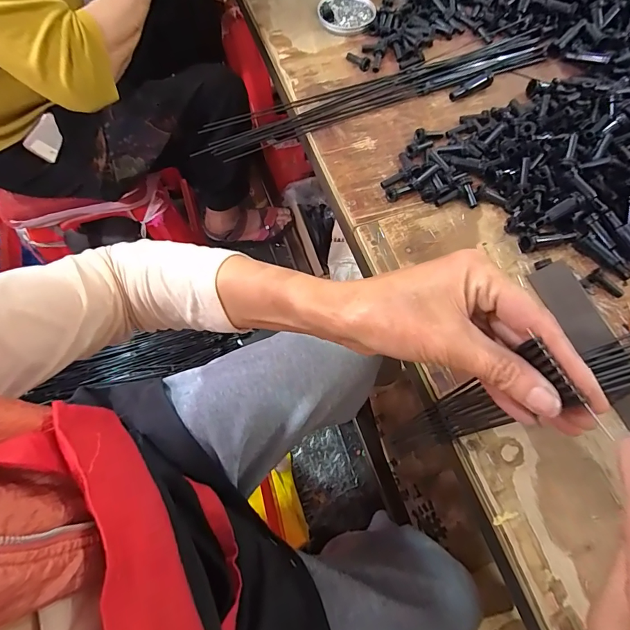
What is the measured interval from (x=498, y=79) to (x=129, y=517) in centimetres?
66.9

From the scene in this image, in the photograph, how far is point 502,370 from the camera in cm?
20.4

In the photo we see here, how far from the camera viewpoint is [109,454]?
0.844 feet

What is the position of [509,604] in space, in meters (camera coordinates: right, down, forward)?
(0.299, 0.437, 0.656)

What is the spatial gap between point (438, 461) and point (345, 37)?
970 millimetres

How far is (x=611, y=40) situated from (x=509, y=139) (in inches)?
10.28

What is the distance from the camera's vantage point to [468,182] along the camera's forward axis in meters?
0.472

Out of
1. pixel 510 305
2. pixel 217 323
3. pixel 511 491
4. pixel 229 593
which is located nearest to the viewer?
pixel 510 305

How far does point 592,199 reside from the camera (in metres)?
0.453

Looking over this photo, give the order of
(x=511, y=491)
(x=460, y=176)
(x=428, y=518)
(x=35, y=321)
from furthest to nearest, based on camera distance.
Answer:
(x=428, y=518), (x=460, y=176), (x=511, y=491), (x=35, y=321)

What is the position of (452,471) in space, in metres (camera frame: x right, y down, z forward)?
(0.345, 0.385, 1.038)

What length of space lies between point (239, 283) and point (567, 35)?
2.135ft

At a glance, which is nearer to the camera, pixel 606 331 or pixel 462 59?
pixel 606 331

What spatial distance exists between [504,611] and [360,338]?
2.168 ft

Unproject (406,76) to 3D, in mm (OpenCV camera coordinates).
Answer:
(132, -346, 533)

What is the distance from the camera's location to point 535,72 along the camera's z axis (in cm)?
56.0

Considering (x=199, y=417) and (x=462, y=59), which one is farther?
(x=462, y=59)

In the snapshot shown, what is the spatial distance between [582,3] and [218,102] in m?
0.607

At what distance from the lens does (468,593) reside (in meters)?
0.539

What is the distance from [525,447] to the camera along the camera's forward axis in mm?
392

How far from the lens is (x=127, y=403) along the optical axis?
0.506m

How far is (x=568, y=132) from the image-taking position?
0.471 m

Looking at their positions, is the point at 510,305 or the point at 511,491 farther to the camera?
the point at 511,491
